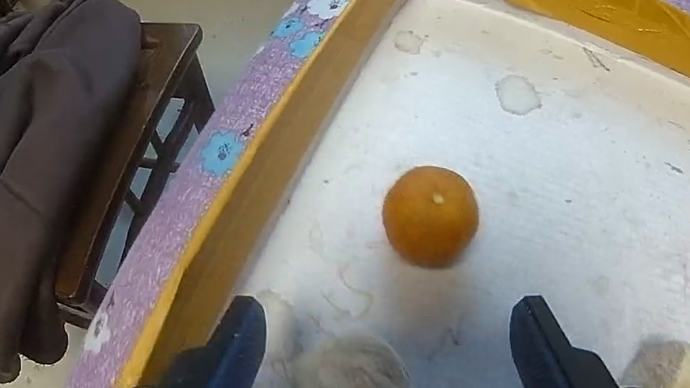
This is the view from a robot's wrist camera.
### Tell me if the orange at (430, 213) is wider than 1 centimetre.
yes

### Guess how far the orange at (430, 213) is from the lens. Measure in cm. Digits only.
14.5

